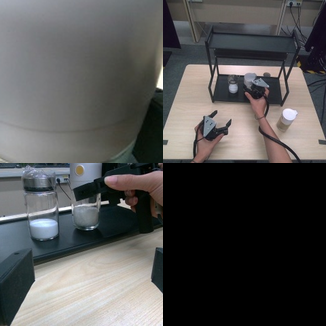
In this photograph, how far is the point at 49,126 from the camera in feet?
0.167

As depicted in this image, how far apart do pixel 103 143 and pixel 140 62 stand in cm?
2.0

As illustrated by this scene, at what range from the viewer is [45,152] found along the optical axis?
0.183 ft

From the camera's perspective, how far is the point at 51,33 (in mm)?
39

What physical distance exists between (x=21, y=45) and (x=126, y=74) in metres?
0.019

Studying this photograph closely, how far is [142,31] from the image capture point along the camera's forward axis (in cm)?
4.5

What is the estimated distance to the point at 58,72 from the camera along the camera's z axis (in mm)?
43

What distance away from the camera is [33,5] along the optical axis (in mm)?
36

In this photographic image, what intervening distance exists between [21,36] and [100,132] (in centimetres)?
2.8

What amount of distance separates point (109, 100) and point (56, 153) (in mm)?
16

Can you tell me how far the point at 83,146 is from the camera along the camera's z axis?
0.188ft

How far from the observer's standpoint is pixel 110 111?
0.054m

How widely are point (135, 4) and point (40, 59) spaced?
0.016 meters

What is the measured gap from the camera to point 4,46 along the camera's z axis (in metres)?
0.041

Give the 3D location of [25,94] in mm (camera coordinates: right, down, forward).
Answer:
(-10, 2, 46)

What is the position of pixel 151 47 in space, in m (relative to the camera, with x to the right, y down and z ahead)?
(0.011, -0.006, 0.049)

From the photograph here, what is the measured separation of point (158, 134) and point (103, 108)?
1.62 inches

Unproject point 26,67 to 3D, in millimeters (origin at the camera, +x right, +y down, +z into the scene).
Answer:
(-9, -2, 42)
